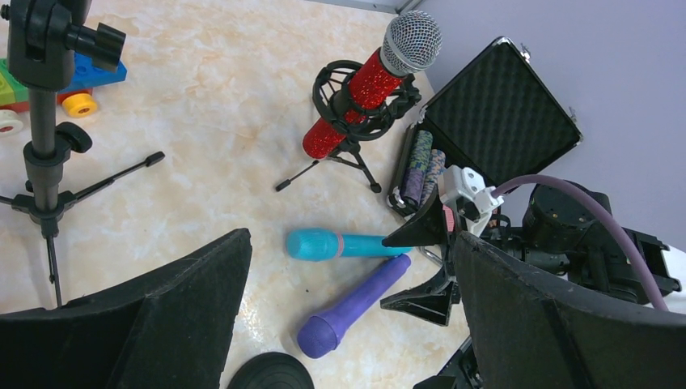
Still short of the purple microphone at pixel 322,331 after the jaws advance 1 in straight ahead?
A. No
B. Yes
B
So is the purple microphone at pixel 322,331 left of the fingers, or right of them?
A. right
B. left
B
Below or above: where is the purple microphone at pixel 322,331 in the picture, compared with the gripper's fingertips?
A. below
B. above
A
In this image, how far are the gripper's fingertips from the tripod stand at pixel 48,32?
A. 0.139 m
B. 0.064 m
A
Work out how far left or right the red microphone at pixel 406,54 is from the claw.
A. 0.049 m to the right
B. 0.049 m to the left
A
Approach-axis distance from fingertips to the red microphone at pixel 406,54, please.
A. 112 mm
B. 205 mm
B
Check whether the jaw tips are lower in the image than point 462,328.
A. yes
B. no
B
